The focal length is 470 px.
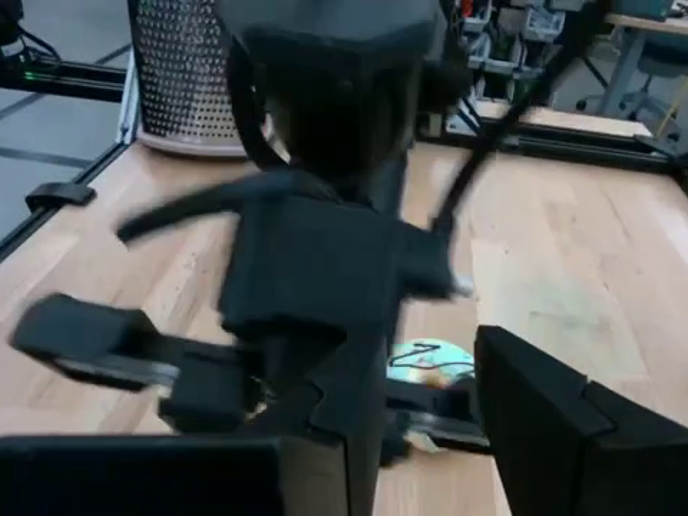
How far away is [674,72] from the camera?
6.749 ft

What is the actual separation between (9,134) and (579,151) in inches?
95.74

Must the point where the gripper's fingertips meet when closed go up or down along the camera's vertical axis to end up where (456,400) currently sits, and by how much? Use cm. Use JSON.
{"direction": "down", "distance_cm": 3.2}

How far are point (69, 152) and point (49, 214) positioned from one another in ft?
6.185

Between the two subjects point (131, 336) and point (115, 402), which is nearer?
point (131, 336)

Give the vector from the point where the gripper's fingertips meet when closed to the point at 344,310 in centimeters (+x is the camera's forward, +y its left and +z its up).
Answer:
(0.8, 2.0, 0.7)

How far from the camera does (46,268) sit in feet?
1.382

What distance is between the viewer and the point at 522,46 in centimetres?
191.9

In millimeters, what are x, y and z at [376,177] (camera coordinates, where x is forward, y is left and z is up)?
(180, -13, 31)

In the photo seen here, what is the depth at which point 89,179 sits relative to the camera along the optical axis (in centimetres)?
52.7

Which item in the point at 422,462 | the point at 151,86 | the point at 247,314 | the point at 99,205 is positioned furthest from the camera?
the point at 151,86

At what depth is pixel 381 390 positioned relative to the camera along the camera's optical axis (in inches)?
3.46

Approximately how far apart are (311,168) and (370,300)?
7.5 centimetres

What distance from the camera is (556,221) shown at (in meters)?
0.509

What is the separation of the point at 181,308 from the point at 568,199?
44.5cm

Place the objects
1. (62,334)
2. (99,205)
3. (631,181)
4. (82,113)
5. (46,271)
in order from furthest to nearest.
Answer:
(82,113) > (631,181) > (99,205) > (46,271) > (62,334)

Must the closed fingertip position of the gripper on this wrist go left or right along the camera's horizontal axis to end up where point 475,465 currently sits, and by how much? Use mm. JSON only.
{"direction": "right", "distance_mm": 65}

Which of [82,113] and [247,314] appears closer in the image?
[247,314]

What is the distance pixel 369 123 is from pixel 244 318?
0.074m

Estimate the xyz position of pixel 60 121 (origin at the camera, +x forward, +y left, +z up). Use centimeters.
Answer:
(230.5, 132.1, 64.1)

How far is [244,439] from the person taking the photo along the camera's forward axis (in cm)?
3.7

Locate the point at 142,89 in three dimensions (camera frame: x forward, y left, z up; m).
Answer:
(0.536, 0.221, 0.186)

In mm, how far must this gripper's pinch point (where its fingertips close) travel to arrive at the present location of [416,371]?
220

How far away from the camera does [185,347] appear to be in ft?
0.538

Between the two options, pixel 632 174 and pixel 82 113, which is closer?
pixel 632 174

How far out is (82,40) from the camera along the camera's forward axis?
9.432 ft

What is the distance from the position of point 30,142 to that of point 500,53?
6.835ft
